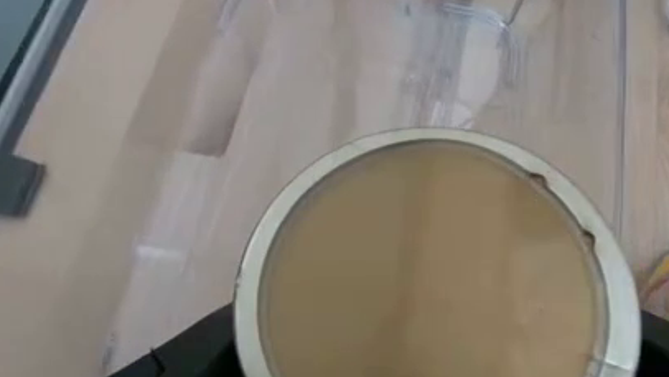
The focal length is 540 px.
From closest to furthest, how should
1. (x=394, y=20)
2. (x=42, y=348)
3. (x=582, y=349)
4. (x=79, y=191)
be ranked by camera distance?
(x=582, y=349)
(x=42, y=348)
(x=79, y=191)
(x=394, y=20)

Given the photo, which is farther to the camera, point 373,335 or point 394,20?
point 394,20

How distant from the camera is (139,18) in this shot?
26.9 centimetres

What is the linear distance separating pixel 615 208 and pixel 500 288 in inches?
6.86

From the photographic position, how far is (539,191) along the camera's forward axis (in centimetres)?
8.2

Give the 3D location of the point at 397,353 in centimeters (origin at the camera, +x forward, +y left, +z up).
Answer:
(7.6, -0.9, -2.4)

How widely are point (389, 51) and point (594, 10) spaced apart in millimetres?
108

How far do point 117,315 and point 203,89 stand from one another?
0.349ft

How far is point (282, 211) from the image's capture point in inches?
3.37

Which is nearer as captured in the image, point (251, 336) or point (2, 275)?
point (251, 336)

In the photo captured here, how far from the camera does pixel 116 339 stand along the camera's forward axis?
208mm

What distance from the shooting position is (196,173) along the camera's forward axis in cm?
23.5

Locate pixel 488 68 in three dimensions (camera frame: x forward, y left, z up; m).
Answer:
(0.252, -0.074, 0.057)

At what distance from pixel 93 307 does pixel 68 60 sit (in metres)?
0.121

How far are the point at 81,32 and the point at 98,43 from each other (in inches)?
0.44

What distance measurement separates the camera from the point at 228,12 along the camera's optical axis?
0.883 ft

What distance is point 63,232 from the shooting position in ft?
0.741

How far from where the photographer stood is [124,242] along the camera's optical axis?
0.223m

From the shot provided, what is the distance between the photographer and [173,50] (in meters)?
0.261

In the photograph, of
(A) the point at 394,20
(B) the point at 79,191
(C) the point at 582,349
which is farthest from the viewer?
(A) the point at 394,20

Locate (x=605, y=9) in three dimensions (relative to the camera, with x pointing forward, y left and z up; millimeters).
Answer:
(265, -138, 91)

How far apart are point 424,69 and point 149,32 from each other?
5.26 inches

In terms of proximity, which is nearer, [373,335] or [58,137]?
[373,335]
